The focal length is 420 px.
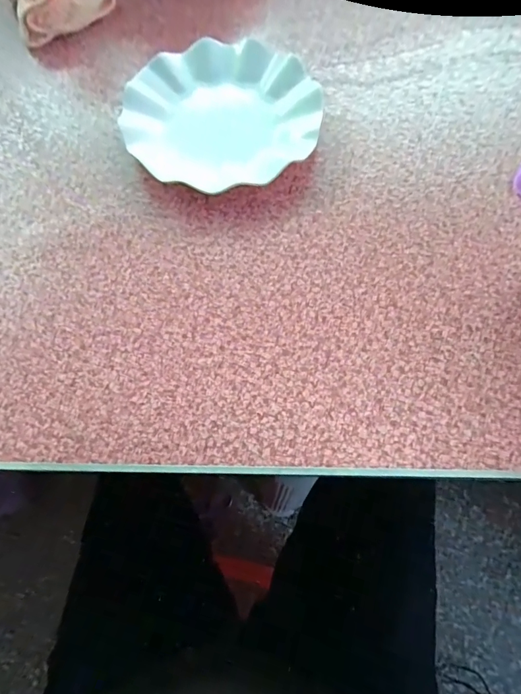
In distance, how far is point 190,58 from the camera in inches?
16.35

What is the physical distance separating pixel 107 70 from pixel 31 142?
117 millimetres

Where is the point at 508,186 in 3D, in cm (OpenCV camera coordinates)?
(22.3, -14.4, 37.9)

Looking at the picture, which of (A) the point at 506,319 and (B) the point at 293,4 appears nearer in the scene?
(A) the point at 506,319

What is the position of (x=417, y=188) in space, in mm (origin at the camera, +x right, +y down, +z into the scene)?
(142, -143, 380)

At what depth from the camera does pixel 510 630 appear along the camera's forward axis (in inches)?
34.15

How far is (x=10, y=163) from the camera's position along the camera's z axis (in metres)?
0.40

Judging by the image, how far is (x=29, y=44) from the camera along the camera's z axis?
0.45 m

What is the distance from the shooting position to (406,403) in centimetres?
30.8

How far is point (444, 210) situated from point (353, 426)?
21.4 centimetres

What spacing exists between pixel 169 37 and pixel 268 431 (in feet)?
1.46

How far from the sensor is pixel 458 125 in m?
0.41

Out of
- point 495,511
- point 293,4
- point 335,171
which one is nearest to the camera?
point 335,171

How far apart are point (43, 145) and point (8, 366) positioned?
227mm

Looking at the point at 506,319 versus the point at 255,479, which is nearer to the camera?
the point at 506,319

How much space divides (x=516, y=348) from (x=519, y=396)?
3.8 cm

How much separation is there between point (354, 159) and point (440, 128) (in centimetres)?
9.5

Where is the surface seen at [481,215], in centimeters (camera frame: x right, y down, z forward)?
(19.4, -11.5, 36.9)

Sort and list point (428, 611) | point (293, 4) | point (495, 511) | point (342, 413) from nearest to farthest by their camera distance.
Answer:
point (342, 413) < point (428, 611) < point (293, 4) < point (495, 511)

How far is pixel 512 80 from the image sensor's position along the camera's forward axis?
42.8 cm

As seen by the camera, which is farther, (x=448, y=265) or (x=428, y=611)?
(x=428, y=611)

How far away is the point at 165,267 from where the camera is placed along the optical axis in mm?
354

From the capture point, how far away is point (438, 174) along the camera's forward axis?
38.5 centimetres
